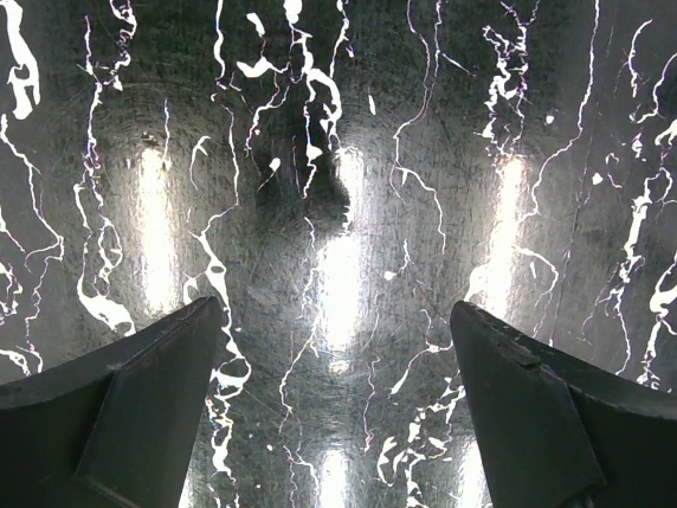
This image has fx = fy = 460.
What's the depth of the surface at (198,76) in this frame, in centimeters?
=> 22.6 cm
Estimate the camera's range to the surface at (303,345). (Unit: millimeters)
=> 273 mm
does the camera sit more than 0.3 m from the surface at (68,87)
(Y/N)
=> N
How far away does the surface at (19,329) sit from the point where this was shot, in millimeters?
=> 247 mm
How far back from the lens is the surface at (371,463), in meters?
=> 0.304 m
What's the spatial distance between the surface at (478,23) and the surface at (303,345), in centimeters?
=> 20.1 cm
